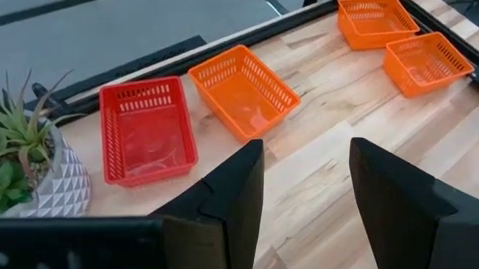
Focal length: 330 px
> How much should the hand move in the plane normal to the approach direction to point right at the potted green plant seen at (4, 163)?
Left 26.5 centimetres and down 10.4 centimetres.
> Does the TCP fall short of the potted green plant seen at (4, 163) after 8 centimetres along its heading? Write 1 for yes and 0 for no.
1
